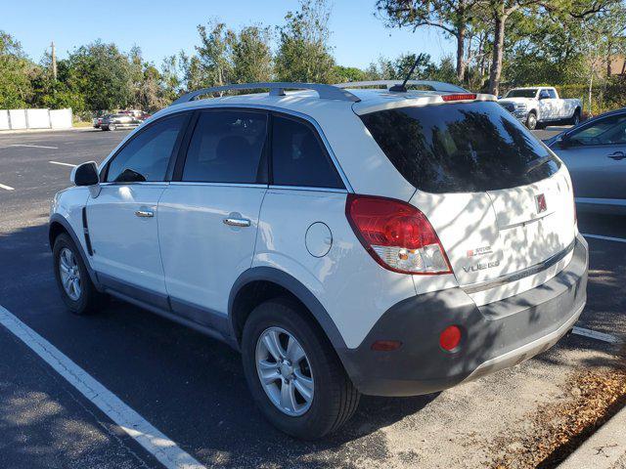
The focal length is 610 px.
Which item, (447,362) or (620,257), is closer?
(447,362)

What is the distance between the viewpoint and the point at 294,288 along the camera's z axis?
307 cm

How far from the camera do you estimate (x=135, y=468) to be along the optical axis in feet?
10.1

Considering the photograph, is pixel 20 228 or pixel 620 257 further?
pixel 20 228

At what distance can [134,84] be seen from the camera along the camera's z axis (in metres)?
61.9

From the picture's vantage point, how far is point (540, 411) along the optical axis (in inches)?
137

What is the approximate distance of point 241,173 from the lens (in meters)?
3.63

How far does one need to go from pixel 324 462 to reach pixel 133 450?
1.02 meters

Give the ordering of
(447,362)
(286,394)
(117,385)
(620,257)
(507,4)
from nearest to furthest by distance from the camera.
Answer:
(447,362) < (286,394) < (117,385) < (620,257) < (507,4)

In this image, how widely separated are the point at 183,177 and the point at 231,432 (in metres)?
1.63

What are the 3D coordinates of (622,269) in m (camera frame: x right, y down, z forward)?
(3.02, 0.34, 6.00)

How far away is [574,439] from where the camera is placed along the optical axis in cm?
319

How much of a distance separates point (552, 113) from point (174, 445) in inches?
1042

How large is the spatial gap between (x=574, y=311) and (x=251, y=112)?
2.17m

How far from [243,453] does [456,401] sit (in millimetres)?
1308

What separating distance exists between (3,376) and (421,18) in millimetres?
25838

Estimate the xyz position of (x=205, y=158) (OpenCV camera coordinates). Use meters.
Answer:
(-0.68, -0.48, 3.91)

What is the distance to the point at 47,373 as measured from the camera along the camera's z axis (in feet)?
13.8

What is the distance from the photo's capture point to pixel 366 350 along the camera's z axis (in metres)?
2.85

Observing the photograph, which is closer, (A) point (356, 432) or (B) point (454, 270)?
(B) point (454, 270)

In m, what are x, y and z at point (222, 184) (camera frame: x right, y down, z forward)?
(-0.54, -0.30, 3.69)

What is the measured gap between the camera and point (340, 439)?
3299 mm

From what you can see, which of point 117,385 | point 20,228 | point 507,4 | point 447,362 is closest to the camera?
point 447,362
